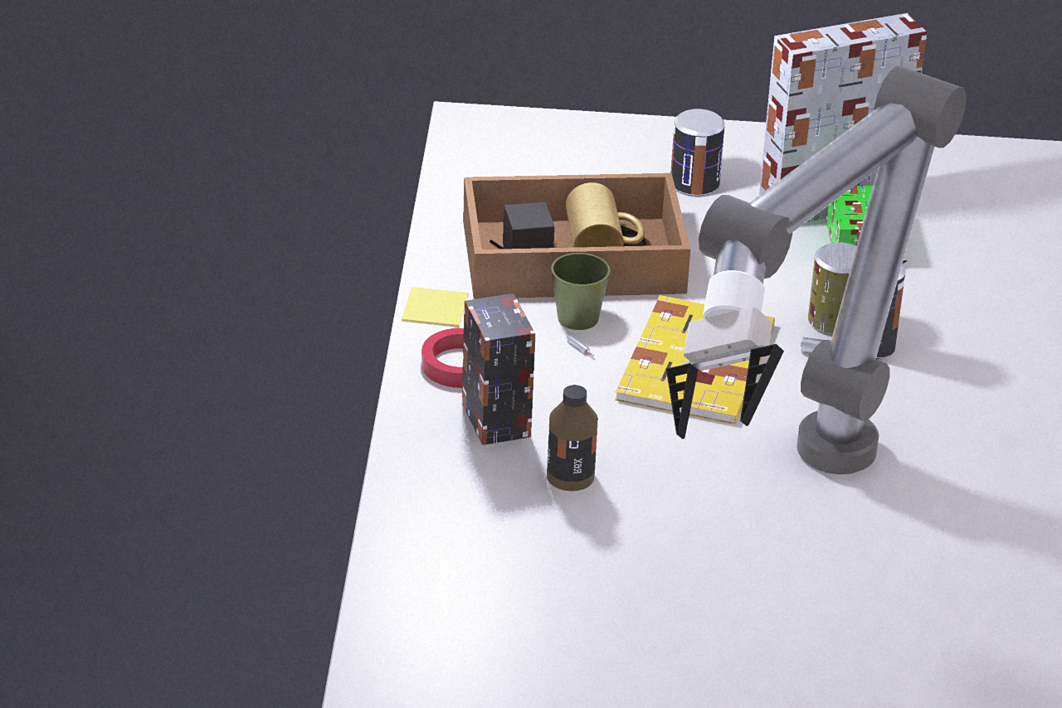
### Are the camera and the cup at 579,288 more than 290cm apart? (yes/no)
yes

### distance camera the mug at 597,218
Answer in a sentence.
It's 395cm away.

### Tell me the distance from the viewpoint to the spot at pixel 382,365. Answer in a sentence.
I'd say 512cm.

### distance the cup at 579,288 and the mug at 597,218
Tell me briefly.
About 18cm apart.

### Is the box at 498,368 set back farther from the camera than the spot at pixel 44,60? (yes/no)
no

